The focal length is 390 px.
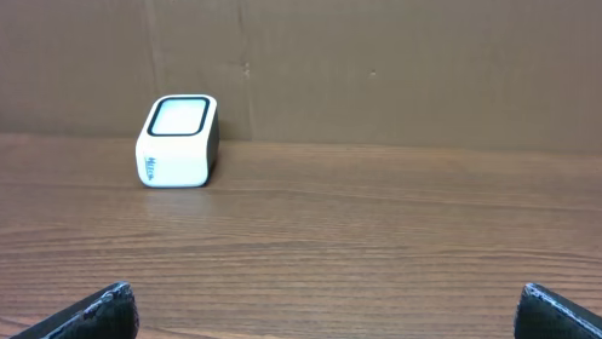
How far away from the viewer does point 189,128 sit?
0.519 metres

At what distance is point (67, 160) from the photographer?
23.87 inches

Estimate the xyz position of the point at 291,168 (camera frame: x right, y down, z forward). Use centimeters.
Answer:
(-1.3, -0.1, 56.5)

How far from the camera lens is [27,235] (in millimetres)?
438

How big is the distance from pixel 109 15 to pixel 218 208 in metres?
0.360

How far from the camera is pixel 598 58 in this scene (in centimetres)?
52.2

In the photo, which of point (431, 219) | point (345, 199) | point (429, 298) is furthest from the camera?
point (345, 199)

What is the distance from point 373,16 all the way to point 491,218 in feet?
1.029

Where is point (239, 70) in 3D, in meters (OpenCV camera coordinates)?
(-0.094, -0.153, 0.610)

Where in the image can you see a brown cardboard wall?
(425, 28)

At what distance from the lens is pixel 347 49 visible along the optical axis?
1.868 feet

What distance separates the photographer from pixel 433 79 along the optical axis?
0.571 m

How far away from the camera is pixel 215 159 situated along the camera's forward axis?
1.832 feet

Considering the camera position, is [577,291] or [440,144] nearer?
[577,291]

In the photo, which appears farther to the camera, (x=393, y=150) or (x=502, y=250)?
(x=393, y=150)

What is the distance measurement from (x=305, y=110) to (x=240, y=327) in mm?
380

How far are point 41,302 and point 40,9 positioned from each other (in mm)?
477

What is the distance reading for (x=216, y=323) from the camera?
12.69 inches
